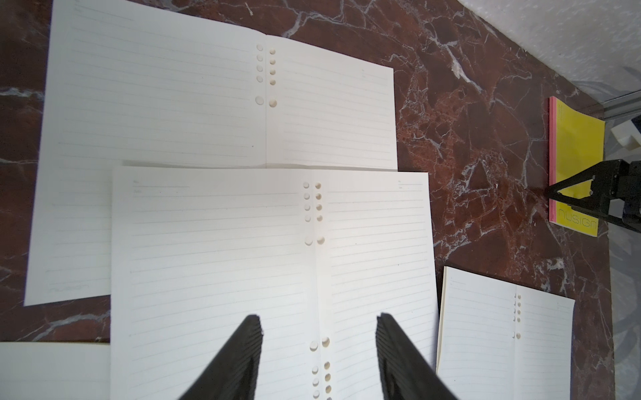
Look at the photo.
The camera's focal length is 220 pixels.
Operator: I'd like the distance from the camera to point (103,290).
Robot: 6.1 in
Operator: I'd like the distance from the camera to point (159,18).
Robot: 7.2 in
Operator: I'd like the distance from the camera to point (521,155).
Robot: 13.9 in
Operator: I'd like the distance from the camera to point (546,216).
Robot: 14.4 in
